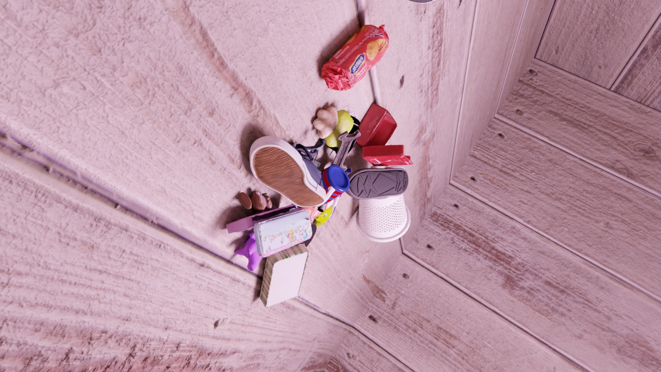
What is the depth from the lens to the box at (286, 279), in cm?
131.3
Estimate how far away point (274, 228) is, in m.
1.005
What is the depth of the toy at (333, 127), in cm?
109.9
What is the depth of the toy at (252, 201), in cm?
100.7
